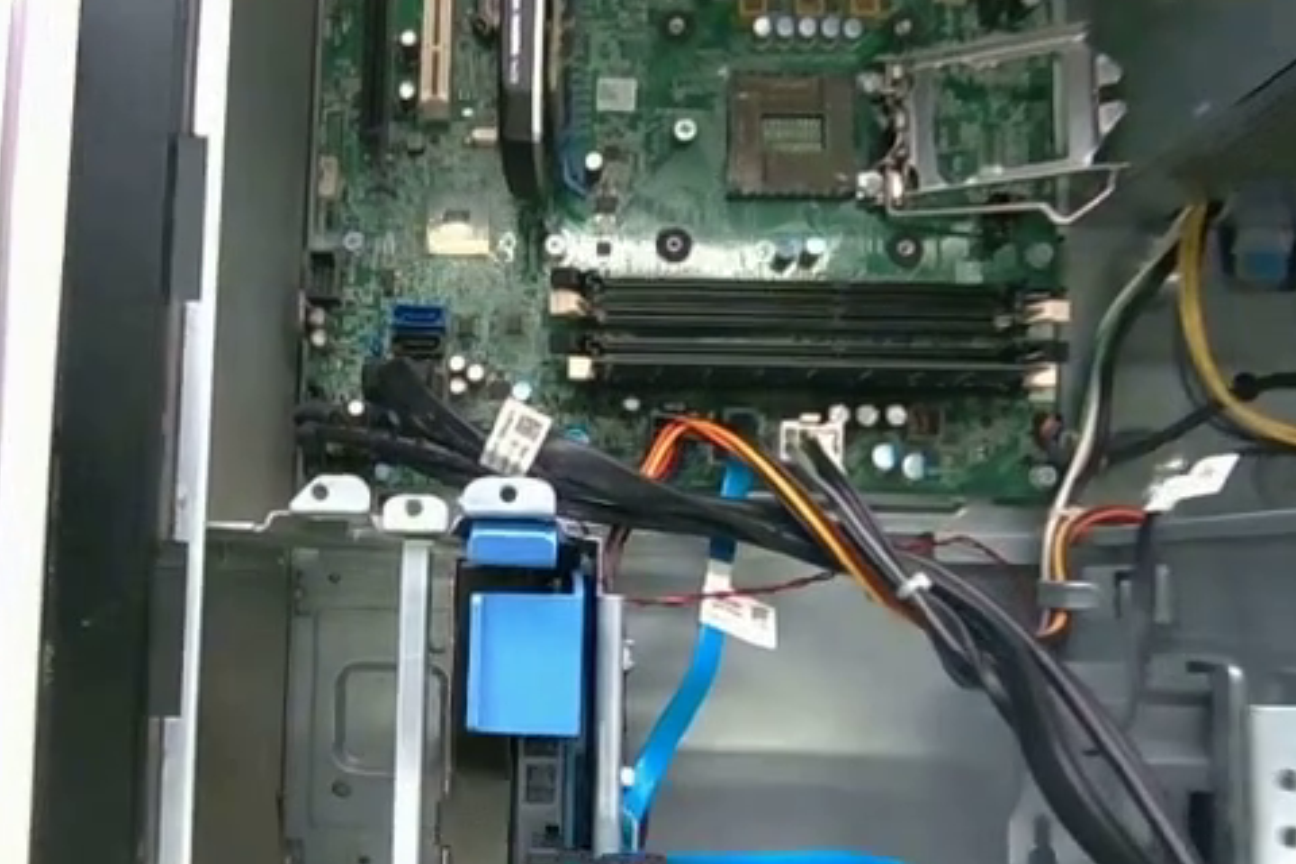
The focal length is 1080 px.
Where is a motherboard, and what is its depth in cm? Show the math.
Location: (695, 120)
Edge pixels: (317, 128), (1078, 170)
Span in pixels = sqrt((1078 - 317)^2 + (170 - 128)^2) = 762 px
Real span ≈ 24.0 cm
Depth = focal length * real span / span in pixels = 1080 * 24.0 / 762 = 34.0 cm
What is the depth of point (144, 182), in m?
0.194
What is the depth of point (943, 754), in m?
0.351
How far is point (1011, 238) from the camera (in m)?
0.344
